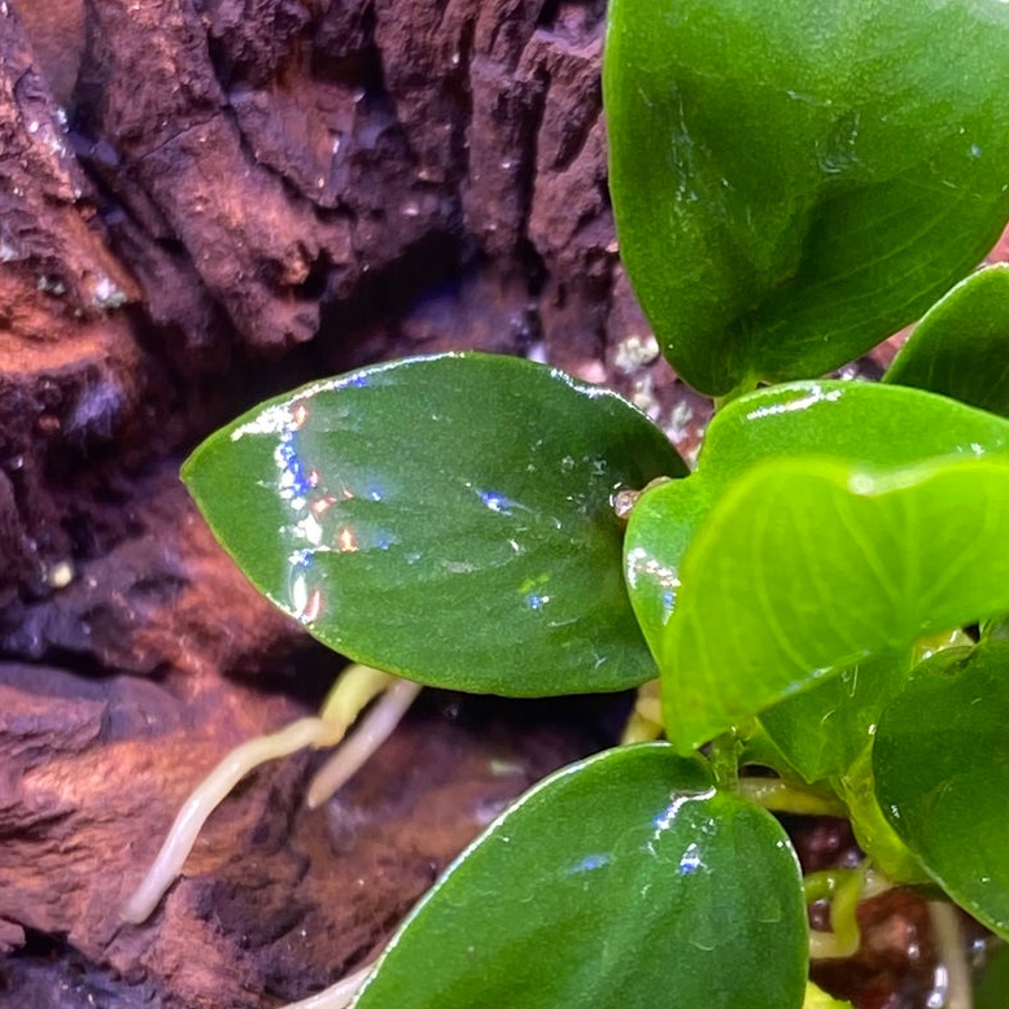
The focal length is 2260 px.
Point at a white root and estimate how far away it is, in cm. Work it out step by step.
Location: (245, 765)
Edge pixels: (121, 911), (375, 671)
Size in the image = sqrt((375 - 121)**2 + (911 - 671)**2) = 349 px
True size ~ 1.4 cm
Distance from the camera = focal length * true size / size in the image = 2260 * 1.4 / 349 = 9.1 cm
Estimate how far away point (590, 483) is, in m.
0.082
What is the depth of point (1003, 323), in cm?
7.9
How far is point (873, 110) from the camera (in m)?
0.079
